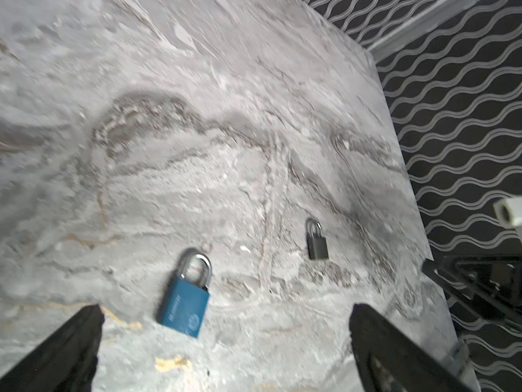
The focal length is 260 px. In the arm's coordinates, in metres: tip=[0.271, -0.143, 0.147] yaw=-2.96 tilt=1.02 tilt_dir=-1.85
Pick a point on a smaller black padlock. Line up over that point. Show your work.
Smaller black padlock: pixel (315, 239)
Spot straight below the gripper: (117, 308)
Error right in the picture ≈ 0.243 m
Error up in the picture ≈ 0.069 m
Picture right, in the arm's axes = (cos(yaw), sin(yaw)) = (cos(-2.96), sin(-2.96)) = (-0.984, -0.181)
Picture up, in the arm's axes = (-sin(yaw), cos(yaw)) = (0.181, -0.984)
Move = error right × picture right + error up × picture up = 0.243 × (-0.984, -0.181) + 0.069 × (0.181, -0.984) = (-0.227, -0.112) m
Goal = tip + move = (0.271, -0.143) + (-0.227, -0.112) = (0.044, -0.255) m
Distance to move = √((-0.227)² + (-0.112)²) = 0.253 m
Lined up to begin with (within 0.02 m)? 0.253 ≥ 0.02, so no
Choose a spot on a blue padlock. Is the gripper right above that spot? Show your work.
Blue padlock: pixel (184, 305)
Spot straight below the gripper: (117, 308)
Error right in the picture ≈ 0.050 m
Error up in the picture ≈ 0.000 m
Picture right, in the arm's axes = (cos(yaw), sin(yaw)) = (cos(-2.96), sin(-2.96)) = (-0.984, -0.181)
Picture up, in the arm's axes = (-sin(yaw), cos(yaw)) = (0.181, -0.984)
Move = error right × picture right + error up × picture up = 0.050 × (-0.984, -0.181) + 0.000 × (0.181, -0.984) = (-0.049, -0.009) m
Goal = tip + move = (0.271, -0.143) + (-0.049, -0.009) = (0.222, -0.152) m
Distance to move = √((-0.049)² + (-0.009)²) = 0.050 m
Lined up (within 0.02 m)? 0.050 ≥ 0.02, so no
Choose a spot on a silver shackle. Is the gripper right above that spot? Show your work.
Silver shackle: pixel (196, 253)
Spot straight below the gripper: (117, 308)
Error right in the picture ≈ 0.064 m
Error up in the picture ≈ 0.040 m
Picture right, in the arm's axes = (cos(yaw), sin(yaw)) = (cos(-2.96), sin(-2.96)) = (-0.984, -0.181)
Picture up, in the arm's axes = (-sin(yaw), cos(yaw)) = (0.181, -0.984)
Move = error right × picture right + error up × picture up = 0.064 × (-0.984, -0.181) + 0.040 × (0.181, -0.984) = (-0.056, -0.051) m
Goal = tip + move = (0.271, -0.143) + (-0.056, -0.051) = (0.215, -0.194) m
Distance to move = √((-0.056)² + (-0.051)²) = 0.076 m
Lined up (within 0.02 m)? 0.076 ≥ 0.02, so no
